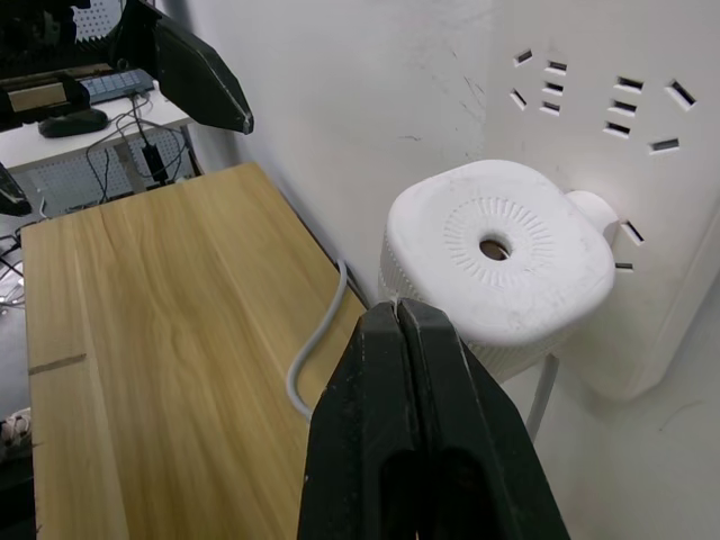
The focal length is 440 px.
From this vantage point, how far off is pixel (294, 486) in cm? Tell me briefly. Depth: 31.2 centimetres.
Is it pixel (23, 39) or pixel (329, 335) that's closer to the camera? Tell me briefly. Pixel (23, 39) sits closer.
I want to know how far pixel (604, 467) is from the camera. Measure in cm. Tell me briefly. Roughly 22.2 centimetres.
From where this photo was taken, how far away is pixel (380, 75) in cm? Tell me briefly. Pixel (380, 75) sits about 29.1 centimetres away.
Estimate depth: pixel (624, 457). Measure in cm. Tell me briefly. 20.9 centimetres, roughly.
